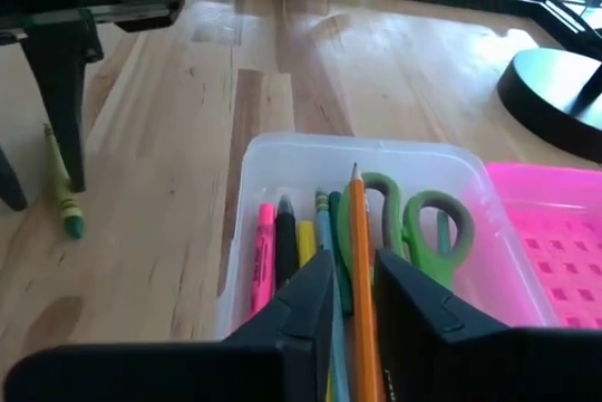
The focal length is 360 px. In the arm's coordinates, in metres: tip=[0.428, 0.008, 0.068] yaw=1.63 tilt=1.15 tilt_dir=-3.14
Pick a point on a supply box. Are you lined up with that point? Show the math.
Supply box: pixel (289, 158)
Spot straight below the gripper: (322, 354)
Offset right in the picture ≈ -0.022 m
Offset up in the picture ≈ 0.102 m
Picture right, in the arm's axes = (cos(yaw), sin(yaw)) = (cos(1.63), sin(1.63)) = (-0.059, 0.998)
Picture up, in the arm's axes = (-sin(yaw), cos(yaw)) = (-0.998, -0.059)
Move = offset right × picture right + offset up × picture up = -0.022 × (-0.059, 0.998) + 0.102 × (-0.998, -0.059) = (-0.100, -0.028) m
Goal = tip + move = (0.428, 0.008) + (-0.100, -0.028) = (0.328, -0.020) m
Length of the move = √((-0.100)² + (-0.028)²) = 0.104 m
Lined up (within 0.02 m)? 0.104 ≥ 0.02, so no
